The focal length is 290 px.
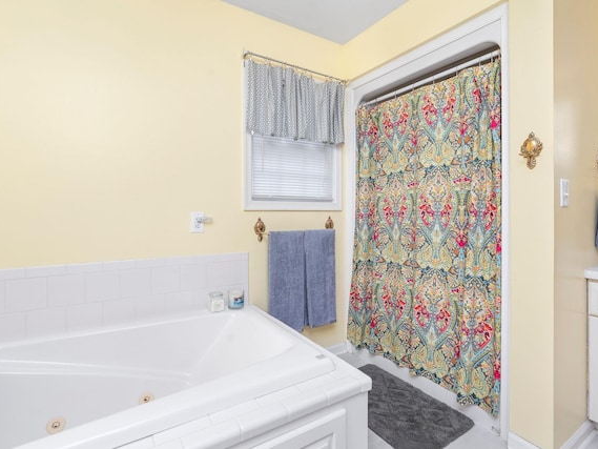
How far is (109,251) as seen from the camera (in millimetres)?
1598

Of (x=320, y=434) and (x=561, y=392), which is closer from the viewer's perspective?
(x=320, y=434)

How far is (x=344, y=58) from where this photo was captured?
239cm

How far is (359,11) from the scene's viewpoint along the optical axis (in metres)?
1.99

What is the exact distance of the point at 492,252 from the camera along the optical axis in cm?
156

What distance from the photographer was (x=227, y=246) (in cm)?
194

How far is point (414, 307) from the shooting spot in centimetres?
196

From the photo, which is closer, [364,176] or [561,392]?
[561,392]

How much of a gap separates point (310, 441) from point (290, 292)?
1.16m

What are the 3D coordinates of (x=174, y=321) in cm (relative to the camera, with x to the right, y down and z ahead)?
(-71, 55, 167)

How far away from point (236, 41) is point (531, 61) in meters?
1.66

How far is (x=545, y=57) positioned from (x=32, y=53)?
7.82 feet

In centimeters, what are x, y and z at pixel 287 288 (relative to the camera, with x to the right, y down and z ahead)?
(-8, 45, 207)

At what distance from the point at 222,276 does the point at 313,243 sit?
69 centimetres

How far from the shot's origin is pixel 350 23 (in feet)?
6.95

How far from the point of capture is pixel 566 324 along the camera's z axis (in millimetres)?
1372

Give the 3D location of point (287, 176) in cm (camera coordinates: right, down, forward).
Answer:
(-9, -36, 220)

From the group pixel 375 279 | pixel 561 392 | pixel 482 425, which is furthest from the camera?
pixel 375 279

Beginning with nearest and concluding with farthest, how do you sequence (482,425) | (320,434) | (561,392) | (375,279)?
(320,434)
(561,392)
(482,425)
(375,279)

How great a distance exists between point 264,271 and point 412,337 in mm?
1096

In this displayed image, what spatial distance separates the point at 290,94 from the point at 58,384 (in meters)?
2.09

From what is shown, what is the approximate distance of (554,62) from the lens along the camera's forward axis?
1.28 m

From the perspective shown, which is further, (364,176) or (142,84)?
(364,176)
